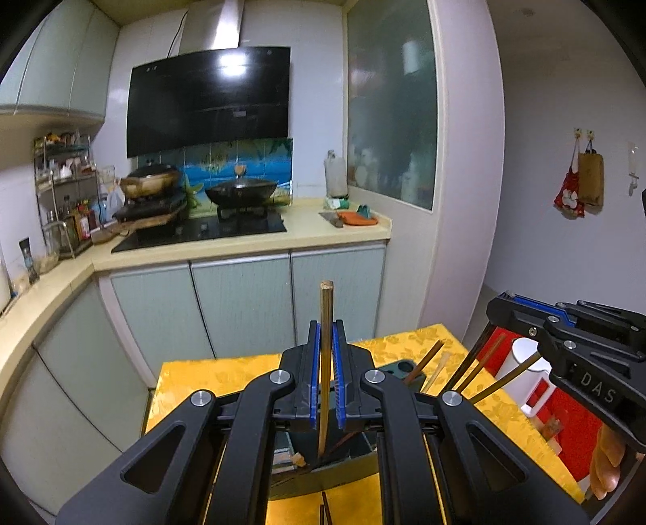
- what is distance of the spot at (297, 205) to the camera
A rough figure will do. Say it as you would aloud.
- one hundred thirty-six centimetres
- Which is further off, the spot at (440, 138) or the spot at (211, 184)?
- the spot at (211, 184)
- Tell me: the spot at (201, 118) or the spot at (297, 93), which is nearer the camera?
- the spot at (201, 118)
